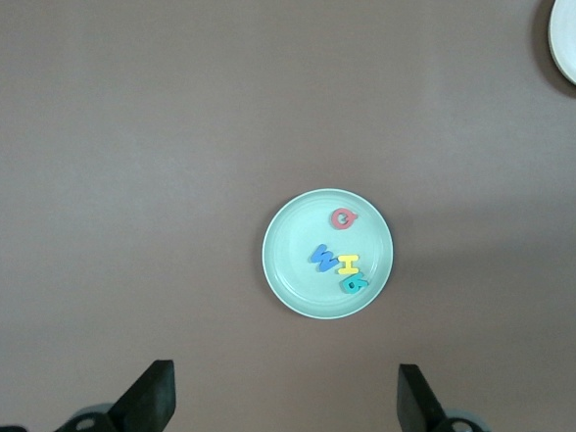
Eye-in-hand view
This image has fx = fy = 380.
In the gripper's frame of reference, is the mint green plate located at (302, 225) up or down from the jaws' axis, and how much?
Up 4.6 centimeters.
From the tips of the fingers, how far forward along the approach axis is the mint green plate located at (302, 225)?
Roughly 42.9 centimeters.
